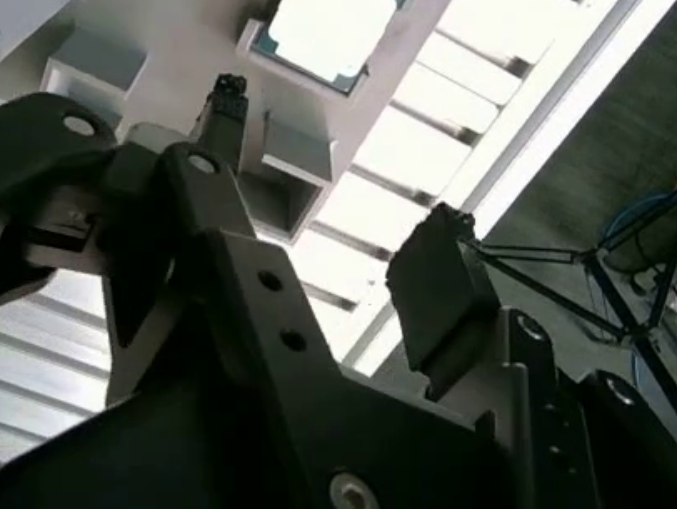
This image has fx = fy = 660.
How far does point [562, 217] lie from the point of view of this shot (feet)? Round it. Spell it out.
five feet
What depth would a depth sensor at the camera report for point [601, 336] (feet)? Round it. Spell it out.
five feet
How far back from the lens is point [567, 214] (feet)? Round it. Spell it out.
five feet
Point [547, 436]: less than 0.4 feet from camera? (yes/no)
yes
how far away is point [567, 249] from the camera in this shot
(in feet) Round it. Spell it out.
four feet
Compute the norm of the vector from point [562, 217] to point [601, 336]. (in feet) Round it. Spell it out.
one foot
